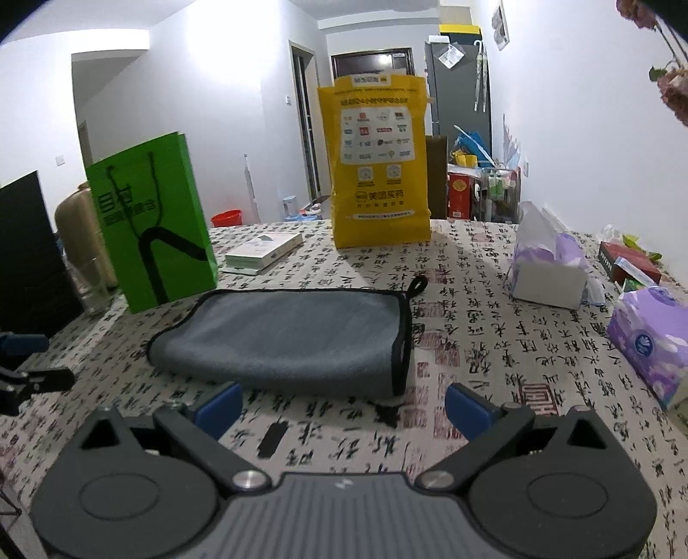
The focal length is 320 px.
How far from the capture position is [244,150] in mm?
2617

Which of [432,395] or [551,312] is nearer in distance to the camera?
[432,395]

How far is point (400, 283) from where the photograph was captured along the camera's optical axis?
1.497 ft

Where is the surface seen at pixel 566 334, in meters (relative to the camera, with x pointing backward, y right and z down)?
(-0.316, 0.262, 0.029)

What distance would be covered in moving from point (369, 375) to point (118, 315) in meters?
0.481

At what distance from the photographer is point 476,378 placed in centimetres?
28.6

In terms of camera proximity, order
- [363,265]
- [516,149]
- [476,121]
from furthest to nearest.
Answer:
[476,121] → [516,149] → [363,265]

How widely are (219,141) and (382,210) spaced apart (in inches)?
110.98

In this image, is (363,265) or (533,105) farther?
(533,105)

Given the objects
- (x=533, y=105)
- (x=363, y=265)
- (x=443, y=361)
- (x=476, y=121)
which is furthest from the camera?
(x=476, y=121)

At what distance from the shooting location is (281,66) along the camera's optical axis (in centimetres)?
253.7

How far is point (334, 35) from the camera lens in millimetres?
3379

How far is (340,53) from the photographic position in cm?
354.3

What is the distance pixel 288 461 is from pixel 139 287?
0.412 metres

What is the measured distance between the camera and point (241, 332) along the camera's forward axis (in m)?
0.365

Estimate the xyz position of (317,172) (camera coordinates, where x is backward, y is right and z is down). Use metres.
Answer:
(-3.751, -0.368, -1.724)

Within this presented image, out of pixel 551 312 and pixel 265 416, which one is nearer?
pixel 265 416

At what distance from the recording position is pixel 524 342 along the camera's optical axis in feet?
1.044

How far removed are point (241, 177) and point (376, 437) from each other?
3.046 meters

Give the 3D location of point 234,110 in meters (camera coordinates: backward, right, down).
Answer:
(-2.405, -1.036, -1.839)

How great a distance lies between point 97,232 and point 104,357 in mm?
300

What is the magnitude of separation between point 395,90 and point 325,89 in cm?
13.0

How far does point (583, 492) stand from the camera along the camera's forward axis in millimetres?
41
